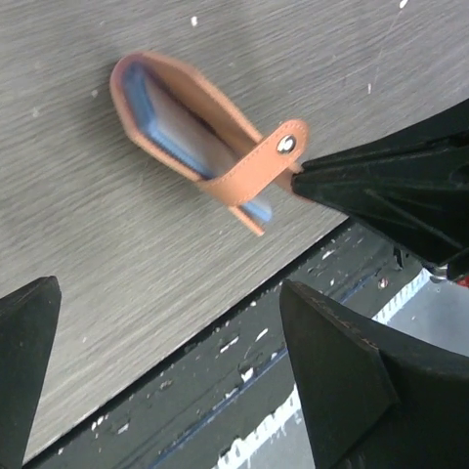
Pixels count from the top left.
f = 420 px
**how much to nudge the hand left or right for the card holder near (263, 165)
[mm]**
44 right

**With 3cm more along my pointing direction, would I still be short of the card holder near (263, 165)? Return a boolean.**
True

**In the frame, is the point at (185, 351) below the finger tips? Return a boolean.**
True

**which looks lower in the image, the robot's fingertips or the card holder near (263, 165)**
The robot's fingertips

